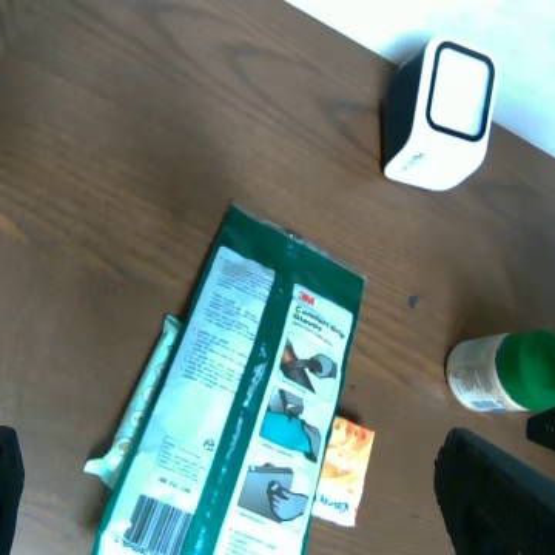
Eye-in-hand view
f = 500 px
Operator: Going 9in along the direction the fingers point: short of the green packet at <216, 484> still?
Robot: No.
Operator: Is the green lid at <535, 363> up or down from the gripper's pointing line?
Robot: For pointing at the green lid at <535, 363>, the required vertical shift in the gripper's frame is down.
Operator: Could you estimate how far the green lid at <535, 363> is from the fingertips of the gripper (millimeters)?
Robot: Around 398mm to the green lid at <535, 363>.
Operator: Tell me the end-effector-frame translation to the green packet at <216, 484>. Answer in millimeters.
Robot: In the end effector's own frame, reaching the green packet at <216, 484> takes a move of 6mm to the left, 193mm down and 163mm forward.
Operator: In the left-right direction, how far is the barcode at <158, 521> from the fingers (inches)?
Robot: 1.6in to the left to line up with the barcode at <158, 521>.
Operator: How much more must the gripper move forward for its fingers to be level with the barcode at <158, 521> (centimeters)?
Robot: About 13.9cm, forward only.
